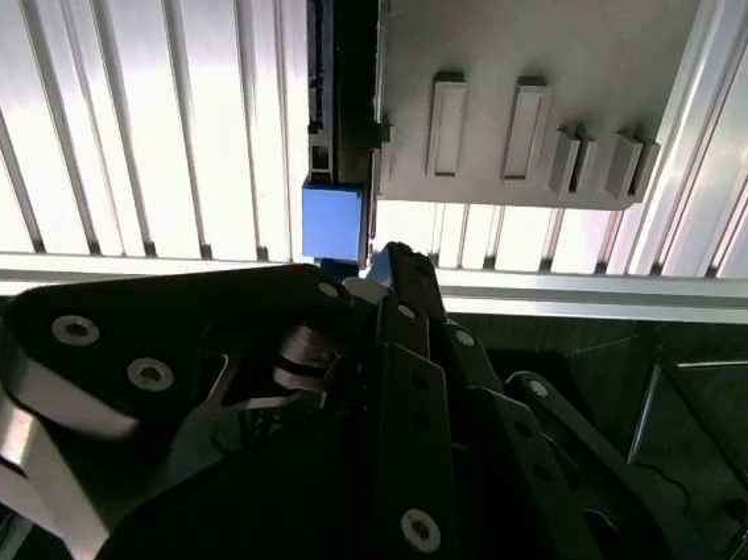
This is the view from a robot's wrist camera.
Any idea how wide the disk near (x=334, y=222) is, in mm?
Side to side, the width of the disk near (x=334, y=222) is about 20 mm.

Which sits further from the lens, the disk near (x=334, y=222) or the fixture plate near (x=537, y=78)?
Between the fixture plate near (x=537, y=78) and the disk near (x=334, y=222), the object deeper in the scene is the fixture plate.

